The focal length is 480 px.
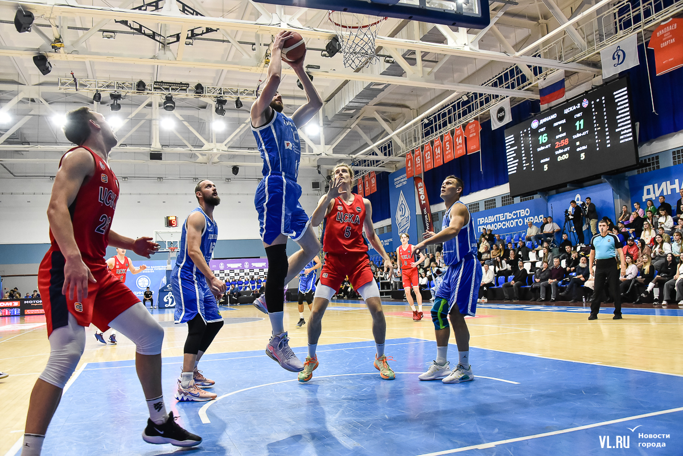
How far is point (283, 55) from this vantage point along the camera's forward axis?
356 centimetres

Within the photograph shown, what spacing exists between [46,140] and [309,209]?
15179 millimetres

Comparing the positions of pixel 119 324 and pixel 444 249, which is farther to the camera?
pixel 444 249

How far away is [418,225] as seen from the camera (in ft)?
72.9

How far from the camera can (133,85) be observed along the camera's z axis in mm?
16875

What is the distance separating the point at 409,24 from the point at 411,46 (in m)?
3.71

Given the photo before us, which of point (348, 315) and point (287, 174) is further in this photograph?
point (348, 315)

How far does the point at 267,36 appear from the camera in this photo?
1684 cm

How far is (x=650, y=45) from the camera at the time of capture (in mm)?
11516

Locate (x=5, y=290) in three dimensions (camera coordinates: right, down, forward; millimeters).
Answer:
(-18998, 3513, 27188)

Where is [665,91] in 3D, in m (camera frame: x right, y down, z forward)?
(8.44, -3.56, 12.51)

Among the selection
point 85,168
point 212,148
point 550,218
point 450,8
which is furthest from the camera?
point 212,148

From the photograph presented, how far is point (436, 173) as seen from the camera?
22.1 metres

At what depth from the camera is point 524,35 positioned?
1684cm

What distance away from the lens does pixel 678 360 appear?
13.3 ft

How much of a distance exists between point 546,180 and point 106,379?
13.6 meters

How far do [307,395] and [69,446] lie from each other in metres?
1.57

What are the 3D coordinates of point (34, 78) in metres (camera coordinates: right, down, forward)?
(-12.09, -5.87, 18.91)

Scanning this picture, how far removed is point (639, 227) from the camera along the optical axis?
12.4 metres

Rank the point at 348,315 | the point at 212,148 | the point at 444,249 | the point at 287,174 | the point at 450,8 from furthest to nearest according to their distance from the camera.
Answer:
the point at 212,148, the point at 348,315, the point at 450,8, the point at 444,249, the point at 287,174

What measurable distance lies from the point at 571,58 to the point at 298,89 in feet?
37.7

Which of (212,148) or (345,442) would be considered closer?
(345,442)

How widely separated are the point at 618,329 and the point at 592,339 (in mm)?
1210
